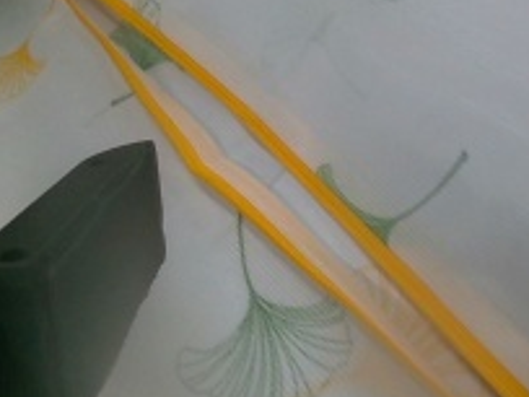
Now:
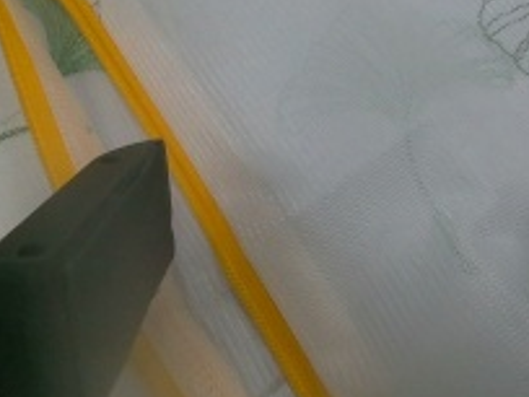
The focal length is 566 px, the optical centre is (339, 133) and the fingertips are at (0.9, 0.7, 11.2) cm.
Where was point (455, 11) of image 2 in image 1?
out of view
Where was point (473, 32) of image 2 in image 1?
out of view
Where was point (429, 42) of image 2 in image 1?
[335, 1]
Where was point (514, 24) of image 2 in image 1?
out of view
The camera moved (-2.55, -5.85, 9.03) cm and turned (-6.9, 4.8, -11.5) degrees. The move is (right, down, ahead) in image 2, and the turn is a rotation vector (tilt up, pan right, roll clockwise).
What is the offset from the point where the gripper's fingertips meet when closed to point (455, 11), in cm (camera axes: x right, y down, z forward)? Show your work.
Match in image 1: out of view, so can't triangulate
Estimated depth ≈ 12.5 cm
Right of the camera = (x - centre x) × depth / focal length = (455 - 339) × 12.5 / 566 = 2.6 cm
Down from the camera = (y - centre y) × depth / focal length = (11 - 133) × 12.5 / 566 = -2.7 cm
Offset = (right, down, depth) - fingertips = (2.6, -2.7, 12.5) - (0.9, 0.7, 11.2) = (1.7, -3.4, 1.3) cm
Between the fingers? no
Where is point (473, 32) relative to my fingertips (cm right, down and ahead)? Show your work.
Match in image 1: out of view, so can't triangulate
Estimated depth ≈ 12.2 cm
Right of the camera = (x - centre x) × depth / focal length = (473 - 339) × 12.2 / 566 = 2.9 cm
Down from the camera = (y - centre y) × depth / focal length = (32 - 133) × 12.2 / 566 = -2.2 cm
Offset = (right, down, depth) - fingertips = (2.9, -2.2, 12.2) - (0.9, 0.7, 11.2) = (2.0, -2.9, 1.0) cm
Between the fingers? no
